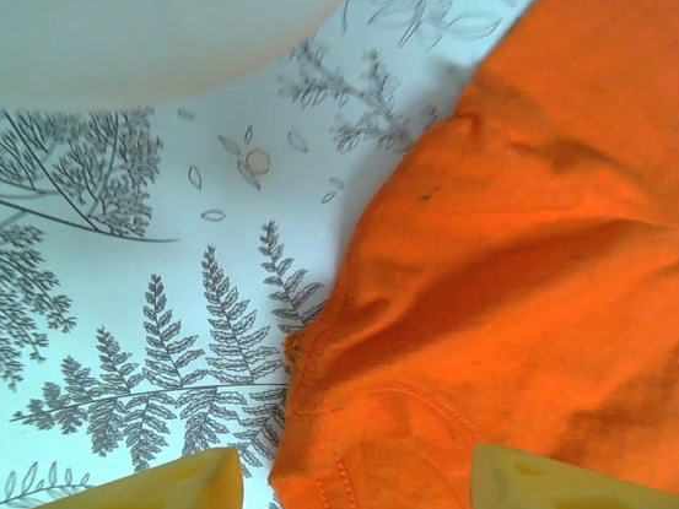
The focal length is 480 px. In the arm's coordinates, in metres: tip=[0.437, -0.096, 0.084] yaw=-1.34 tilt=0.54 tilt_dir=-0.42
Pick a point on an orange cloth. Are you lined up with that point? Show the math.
Orange cloth: at (533, 298)
Where the gripper would land: (301, 409)
Error right in the image ≈ 0.088 m
Error up in the image ≈ 0.029 m
Image right, in the arm's axes = (cos(yaw), sin(yaw)) = (cos(-1.34), sin(-1.34)) = (0.229, -0.973)
Image up, in the arm's axes = (-sin(yaw), cos(yaw)) = (0.973, 0.229)
Move = error right × image right + error up × image up = 0.088 × (0.229, -0.973) + 0.029 × (0.973, 0.229) = (0.048, -0.079) m
Target = tip + move = (0.437, -0.096) + (0.048, -0.079) = (0.485, -0.175) m
Length of the move = √(0.048² + (-0.079)²) = 0.092 m
Lined up (within 0.02 m)? 0.092 ≥ 0.02, so no
